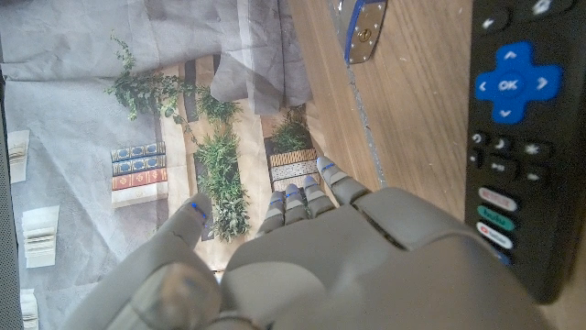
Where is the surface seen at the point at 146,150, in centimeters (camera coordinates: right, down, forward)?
(-36.4, -4.4, 52.7)

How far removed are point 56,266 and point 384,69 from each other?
769 mm

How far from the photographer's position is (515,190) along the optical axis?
9.0 centimetres

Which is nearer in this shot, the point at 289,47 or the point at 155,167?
the point at 155,167

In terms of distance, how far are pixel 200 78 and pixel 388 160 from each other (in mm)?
529

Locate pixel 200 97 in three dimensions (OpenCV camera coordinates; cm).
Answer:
(-22.9, -17.1, 53.1)

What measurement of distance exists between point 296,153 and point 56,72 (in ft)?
2.348

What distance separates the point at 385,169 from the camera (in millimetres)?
245

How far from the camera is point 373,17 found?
17.8cm

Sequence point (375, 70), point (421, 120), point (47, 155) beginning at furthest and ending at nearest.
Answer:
point (47, 155)
point (375, 70)
point (421, 120)

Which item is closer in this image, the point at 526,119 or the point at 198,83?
the point at 526,119

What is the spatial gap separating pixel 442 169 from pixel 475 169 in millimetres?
55

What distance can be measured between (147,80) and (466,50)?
0.665 meters

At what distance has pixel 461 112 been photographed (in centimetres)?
12.9

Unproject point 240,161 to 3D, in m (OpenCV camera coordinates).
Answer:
(-0.121, -0.018, 0.518)

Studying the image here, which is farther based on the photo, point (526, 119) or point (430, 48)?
point (430, 48)

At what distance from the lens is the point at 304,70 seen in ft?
1.843

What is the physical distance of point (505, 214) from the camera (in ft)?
0.317

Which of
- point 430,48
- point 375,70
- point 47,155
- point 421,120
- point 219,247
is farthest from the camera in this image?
point 47,155

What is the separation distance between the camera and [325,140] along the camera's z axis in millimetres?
528

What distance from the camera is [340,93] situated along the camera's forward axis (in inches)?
13.27

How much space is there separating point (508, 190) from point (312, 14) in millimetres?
399

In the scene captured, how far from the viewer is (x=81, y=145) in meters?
0.538
